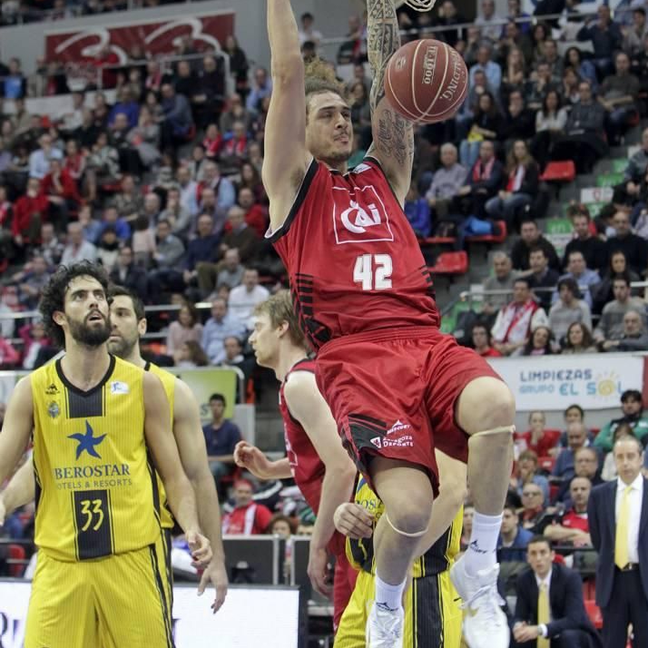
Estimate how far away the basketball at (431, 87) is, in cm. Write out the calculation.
Opposite edges: (426, 38), (426, 125)
Physical size: about 30.8 cm
Size in the image = 125 - 38 = 87 px
Focal length: about 1620 px
Distance = focal length * physical size / size in the image = 1620 * 30.8 / 87 = 573.5 cm
